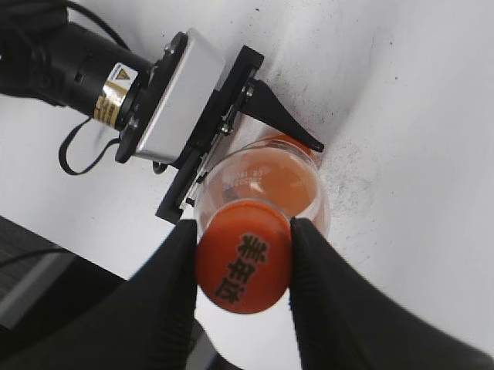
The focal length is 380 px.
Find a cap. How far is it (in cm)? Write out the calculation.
Location: (244, 248)
Endpoints: (243, 200), (243, 313)
Apparent size = 313 - 200 = 113 px
Physical size ≈ 3.2 cm
Depth = focal length · physical size / apparent size = 380 · 3.2 / 113 = 10.8 cm
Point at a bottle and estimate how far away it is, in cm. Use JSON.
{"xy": [266, 184], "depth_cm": 14.3}
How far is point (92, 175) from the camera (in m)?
0.362
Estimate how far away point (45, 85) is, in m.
0.251
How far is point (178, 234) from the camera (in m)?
0.105
